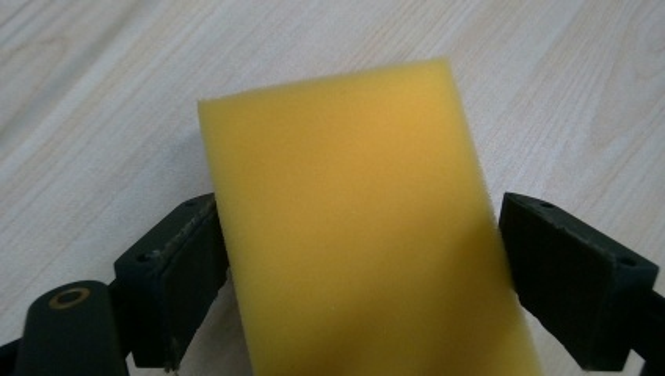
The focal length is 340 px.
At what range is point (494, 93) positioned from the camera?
0.129 m

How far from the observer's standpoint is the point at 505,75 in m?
0.130

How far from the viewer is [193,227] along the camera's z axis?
7.5cm

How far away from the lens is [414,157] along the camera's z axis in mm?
80

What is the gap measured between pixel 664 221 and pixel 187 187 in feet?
0.586

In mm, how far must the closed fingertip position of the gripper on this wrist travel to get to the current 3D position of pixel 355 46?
59

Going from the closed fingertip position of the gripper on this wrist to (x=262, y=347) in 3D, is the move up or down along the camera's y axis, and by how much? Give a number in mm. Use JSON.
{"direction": "down", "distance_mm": 28}

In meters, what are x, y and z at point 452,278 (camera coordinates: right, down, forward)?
(0.028, 0.021, 0.078)

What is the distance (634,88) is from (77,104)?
0.681 feet

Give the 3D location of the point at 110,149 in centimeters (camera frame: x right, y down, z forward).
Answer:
(-7.1, -1.2, 10.8)

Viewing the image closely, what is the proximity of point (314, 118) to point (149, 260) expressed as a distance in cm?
4.5

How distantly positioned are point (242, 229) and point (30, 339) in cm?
3.8

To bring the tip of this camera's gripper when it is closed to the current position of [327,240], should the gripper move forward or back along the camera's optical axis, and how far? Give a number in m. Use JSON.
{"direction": "back", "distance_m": 0.036}

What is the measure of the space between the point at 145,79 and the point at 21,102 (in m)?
0.038

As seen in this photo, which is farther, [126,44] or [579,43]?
[579,43]

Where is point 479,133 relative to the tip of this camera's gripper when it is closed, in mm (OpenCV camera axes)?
(44, -27, 14)

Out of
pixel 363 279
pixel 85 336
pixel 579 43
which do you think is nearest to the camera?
pixel 85 336

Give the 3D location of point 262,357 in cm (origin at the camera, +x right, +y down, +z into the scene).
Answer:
(-1.5, 3.7, 7.2)

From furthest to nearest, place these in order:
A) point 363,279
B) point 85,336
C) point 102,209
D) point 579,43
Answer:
point 579,43
point 102,209
point 363,279
point 85,336

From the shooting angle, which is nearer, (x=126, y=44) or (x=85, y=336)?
(x=85, y=336)

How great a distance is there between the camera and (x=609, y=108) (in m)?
0.134

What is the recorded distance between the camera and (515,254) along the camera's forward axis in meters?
0.085

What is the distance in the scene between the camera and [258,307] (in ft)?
0.242

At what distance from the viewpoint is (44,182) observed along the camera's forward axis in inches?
4.12

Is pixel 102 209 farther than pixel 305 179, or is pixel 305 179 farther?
pixel 102 209

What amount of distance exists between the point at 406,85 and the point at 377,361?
71 mm

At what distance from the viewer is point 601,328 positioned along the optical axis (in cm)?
6.3
